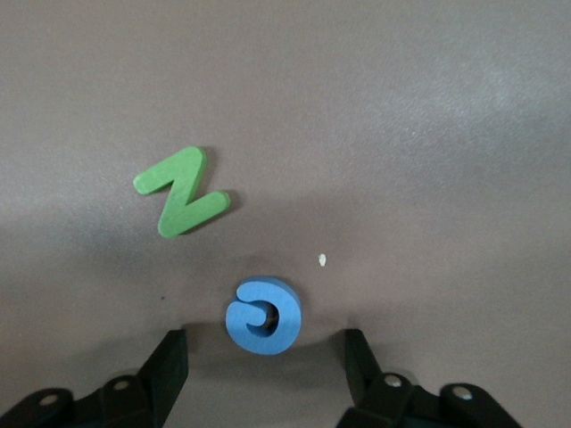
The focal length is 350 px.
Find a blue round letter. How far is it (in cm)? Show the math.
Pixel: (246, 314)
Edge pixels: (248, 349), (282, 281)
Apparent size = sqrt((282 - 248)^2 + (349 - 281)^2) = 76 px
Actual size: about 3.2 cm
Distance from the camera = focal length * actual size / apparent size = 350 * 3.2 / 76 = 14.7 cm
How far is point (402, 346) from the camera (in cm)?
14.6
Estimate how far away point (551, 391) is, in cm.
14.3
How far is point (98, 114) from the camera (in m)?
0.147
